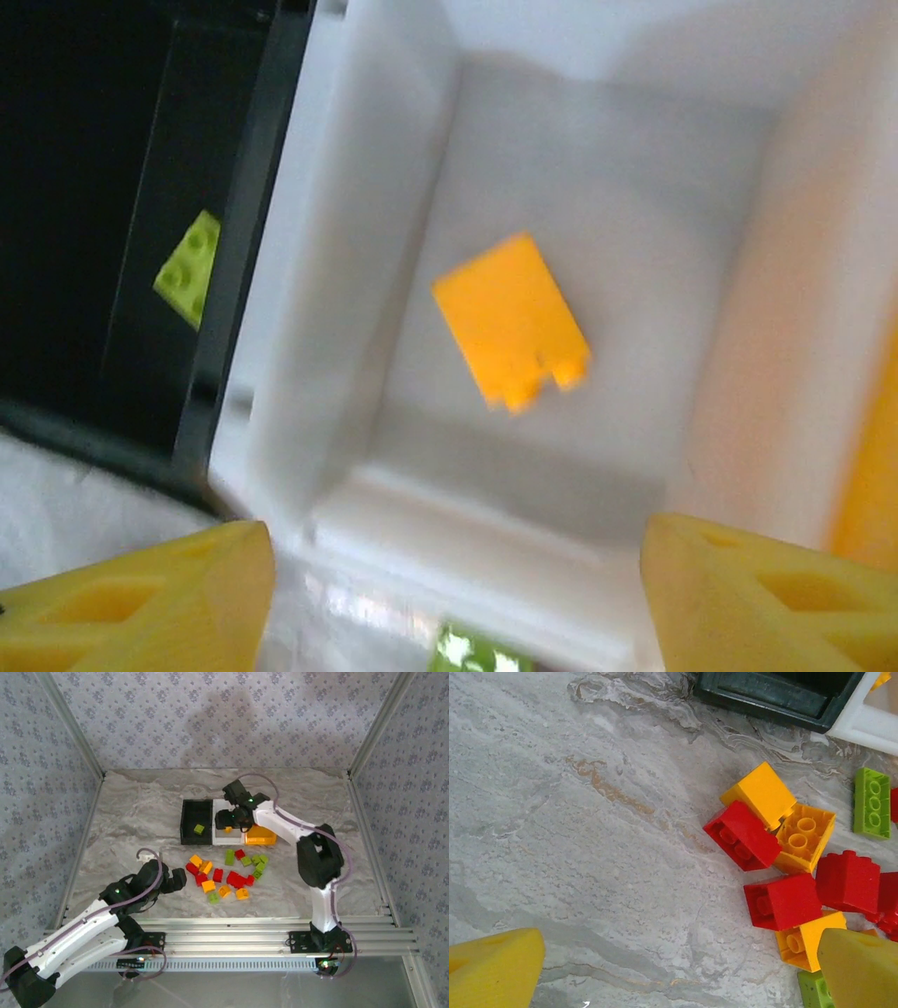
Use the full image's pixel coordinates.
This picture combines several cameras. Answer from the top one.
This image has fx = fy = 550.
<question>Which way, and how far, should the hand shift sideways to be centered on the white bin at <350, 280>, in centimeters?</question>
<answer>From here, 3cm to the left.</answer>
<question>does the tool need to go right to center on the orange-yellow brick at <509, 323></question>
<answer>Yes</answer>
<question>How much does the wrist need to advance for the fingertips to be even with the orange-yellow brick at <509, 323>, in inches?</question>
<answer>Approximately 3in.</answer>
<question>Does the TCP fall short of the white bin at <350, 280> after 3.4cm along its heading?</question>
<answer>Yes</answer>
